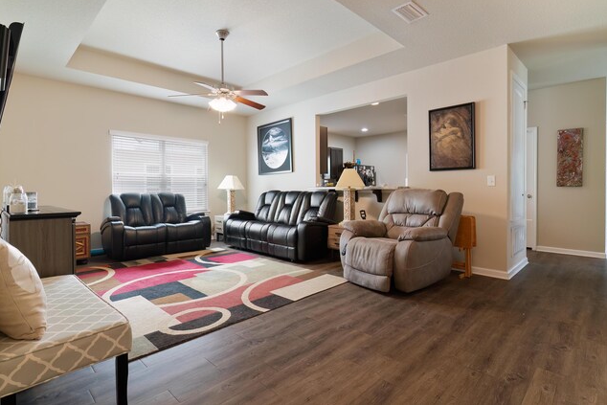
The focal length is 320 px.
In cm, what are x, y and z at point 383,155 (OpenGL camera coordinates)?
(247, 145, -975)

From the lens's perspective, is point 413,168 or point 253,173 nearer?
point 413,168

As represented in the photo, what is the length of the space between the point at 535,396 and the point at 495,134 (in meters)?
2.99

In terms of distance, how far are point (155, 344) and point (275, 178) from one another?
15.3 feet

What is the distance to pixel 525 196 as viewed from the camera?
177 inches

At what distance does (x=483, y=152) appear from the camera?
383cm

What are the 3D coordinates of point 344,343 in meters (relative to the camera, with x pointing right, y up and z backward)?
(0.28, -0.96, -2.17)

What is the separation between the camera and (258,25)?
12.0 ft

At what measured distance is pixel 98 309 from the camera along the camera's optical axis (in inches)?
60.3

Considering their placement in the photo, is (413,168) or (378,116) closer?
(413,168)

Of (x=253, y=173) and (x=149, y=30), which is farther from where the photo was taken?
(x=253, y=173)

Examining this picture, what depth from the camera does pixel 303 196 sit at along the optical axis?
533 centimetres

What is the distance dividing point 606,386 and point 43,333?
2.71 metres

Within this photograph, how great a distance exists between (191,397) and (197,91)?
199 inches

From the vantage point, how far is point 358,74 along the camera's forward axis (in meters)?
4.50

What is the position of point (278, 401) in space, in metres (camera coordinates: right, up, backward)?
(-0.13, -0.99, -1.58)

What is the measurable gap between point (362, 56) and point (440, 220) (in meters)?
2.27

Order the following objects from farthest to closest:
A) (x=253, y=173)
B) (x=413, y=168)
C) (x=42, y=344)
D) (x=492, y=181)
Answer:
(x=253, y=173) > (x=413, y=168) > (x=492, y=181) > (x=42, y=344)

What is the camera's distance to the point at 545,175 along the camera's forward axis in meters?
5.20

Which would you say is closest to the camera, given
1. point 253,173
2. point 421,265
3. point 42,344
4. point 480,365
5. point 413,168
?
point 42,344

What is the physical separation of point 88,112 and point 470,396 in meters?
6.02

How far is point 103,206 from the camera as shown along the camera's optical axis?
17.3ft

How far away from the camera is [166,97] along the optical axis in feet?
18.3
